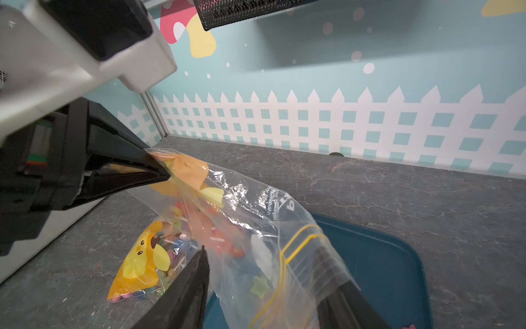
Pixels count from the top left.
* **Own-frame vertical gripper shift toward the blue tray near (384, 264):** Down.
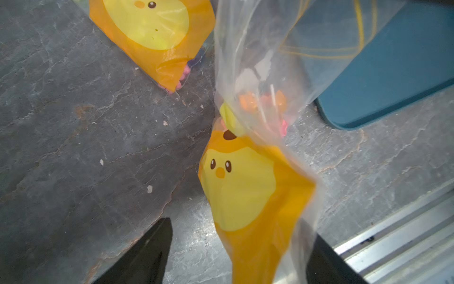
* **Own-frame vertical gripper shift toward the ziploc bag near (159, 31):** Up.
